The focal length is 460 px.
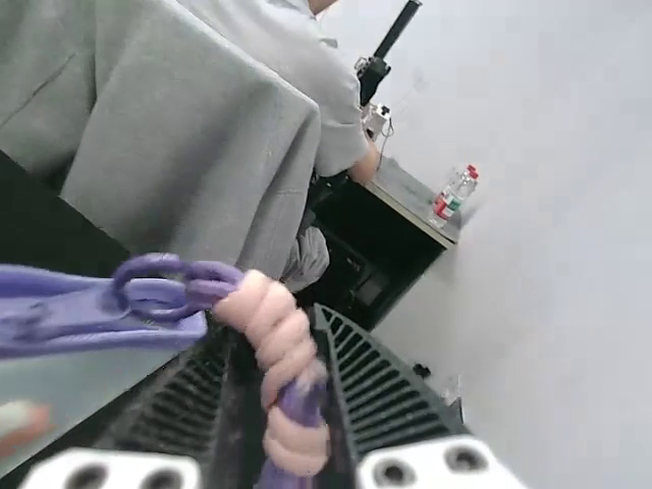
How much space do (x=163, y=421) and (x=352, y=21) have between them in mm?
1836

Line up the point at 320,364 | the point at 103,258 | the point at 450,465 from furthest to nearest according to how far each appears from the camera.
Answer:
1. the point at 103,258
2. the point at 320,364
3. the point at 450,465

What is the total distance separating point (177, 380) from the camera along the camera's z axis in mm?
95

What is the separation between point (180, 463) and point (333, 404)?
3.2 cm

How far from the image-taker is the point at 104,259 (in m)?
0.45

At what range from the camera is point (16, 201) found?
448mm

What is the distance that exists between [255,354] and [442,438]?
0.05 meters

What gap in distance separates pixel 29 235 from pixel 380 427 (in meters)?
0.44

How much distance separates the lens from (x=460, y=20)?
1555 millimetres

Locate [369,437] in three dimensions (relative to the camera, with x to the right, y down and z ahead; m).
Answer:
(0.009, 0.036, 0.083)

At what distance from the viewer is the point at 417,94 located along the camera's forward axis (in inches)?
65.31

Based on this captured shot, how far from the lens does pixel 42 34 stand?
0.53 m

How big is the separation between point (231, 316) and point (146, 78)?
506 millimetres

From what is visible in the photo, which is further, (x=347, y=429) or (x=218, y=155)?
(x=218, y=155)

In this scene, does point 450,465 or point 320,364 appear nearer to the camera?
point 450,465

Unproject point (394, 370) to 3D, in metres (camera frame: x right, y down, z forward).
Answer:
(0.016, 0.029, 0.100)

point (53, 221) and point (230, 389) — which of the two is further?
point (53, 221)

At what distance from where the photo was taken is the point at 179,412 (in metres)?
0.09

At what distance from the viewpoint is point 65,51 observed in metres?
0.54

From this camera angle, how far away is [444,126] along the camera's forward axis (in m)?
1.63

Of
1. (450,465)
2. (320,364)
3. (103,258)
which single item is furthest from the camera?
(103,258)

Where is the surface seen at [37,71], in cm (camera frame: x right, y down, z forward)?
(-33.2, -19.5, 54.3)

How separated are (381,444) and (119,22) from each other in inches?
22.65
